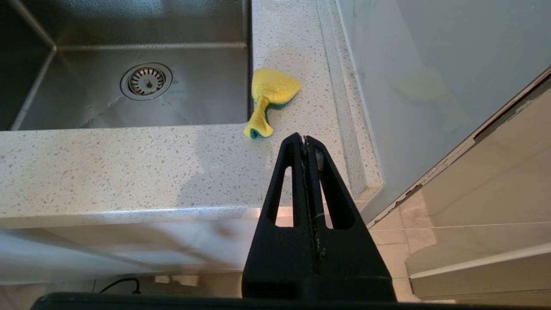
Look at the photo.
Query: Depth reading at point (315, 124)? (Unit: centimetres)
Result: 29.6
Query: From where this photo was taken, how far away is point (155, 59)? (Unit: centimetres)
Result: 65.1
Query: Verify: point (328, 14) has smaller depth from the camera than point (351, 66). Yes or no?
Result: no
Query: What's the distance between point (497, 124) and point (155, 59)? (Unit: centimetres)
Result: 68.5
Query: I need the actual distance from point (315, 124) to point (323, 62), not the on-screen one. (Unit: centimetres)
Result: 9.4
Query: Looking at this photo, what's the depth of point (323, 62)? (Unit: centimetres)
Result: 34.1
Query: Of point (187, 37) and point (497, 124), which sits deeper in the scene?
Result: point (187, 37)
